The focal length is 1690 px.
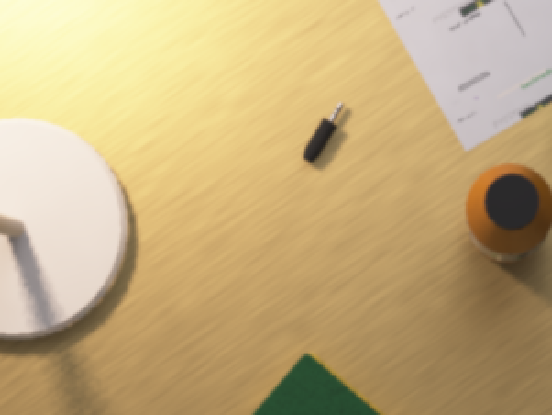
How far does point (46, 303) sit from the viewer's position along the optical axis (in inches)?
42.28

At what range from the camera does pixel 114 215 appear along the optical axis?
3.523ft

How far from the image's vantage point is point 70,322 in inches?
42.27

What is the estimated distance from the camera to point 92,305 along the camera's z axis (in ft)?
3.521

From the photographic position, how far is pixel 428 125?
3.507 feet

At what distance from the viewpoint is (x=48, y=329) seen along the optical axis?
1.073 m

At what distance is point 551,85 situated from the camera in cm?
106.1

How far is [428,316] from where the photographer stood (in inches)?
41.67
